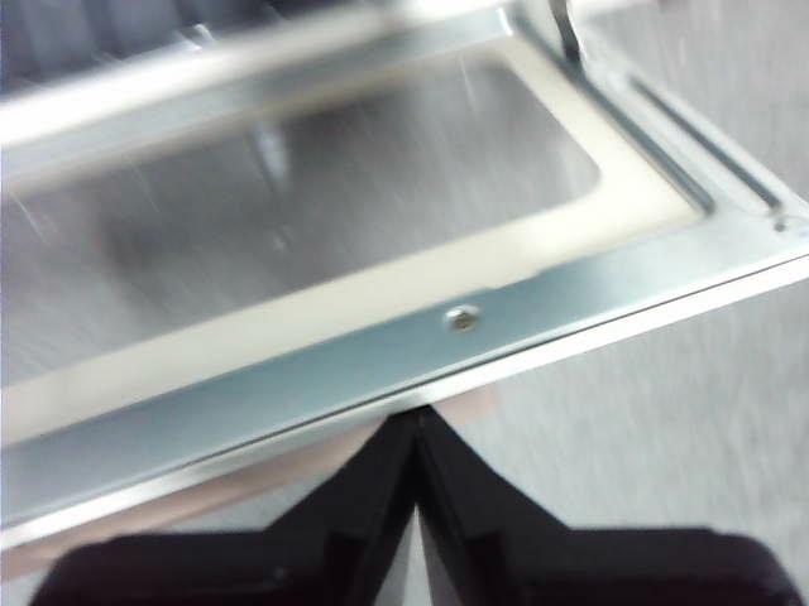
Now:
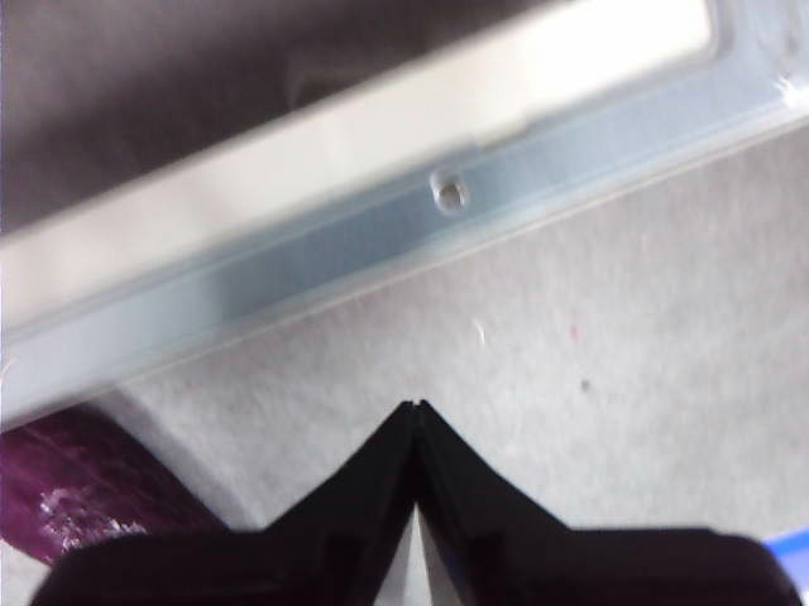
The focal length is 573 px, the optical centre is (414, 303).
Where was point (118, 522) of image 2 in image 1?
out of view
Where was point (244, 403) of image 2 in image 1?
hidden
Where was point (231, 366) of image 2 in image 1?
hidden
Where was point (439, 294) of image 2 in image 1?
hidden
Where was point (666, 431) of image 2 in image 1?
out of view
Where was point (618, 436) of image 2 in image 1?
out of view
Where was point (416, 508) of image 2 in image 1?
on the gripper
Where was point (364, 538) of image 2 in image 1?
on the gripper
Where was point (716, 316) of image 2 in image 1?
hidden
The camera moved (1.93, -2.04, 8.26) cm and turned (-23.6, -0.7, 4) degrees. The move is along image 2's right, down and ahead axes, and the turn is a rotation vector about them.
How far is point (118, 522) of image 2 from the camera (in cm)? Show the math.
Match in image 1: out of view, so can't triangulate
Estimated depth ~ 19.3 cm
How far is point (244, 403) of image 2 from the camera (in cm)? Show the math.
Match in image 1: hidden, so can't triangulate
Estimated depth ~ 22.2 cm
